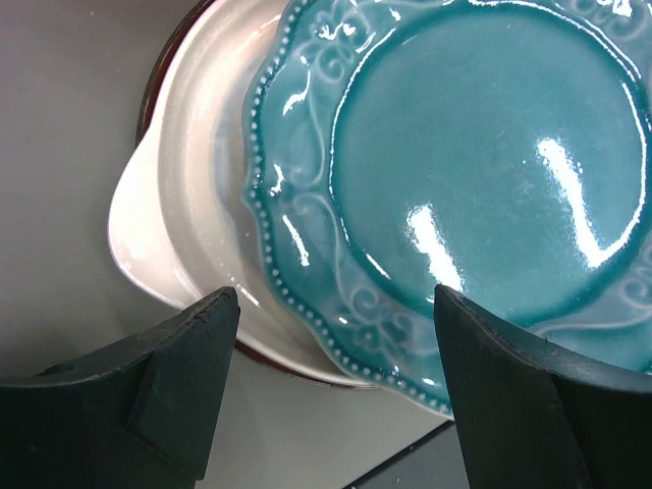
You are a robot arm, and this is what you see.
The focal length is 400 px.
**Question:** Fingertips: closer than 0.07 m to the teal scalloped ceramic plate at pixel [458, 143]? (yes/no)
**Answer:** no

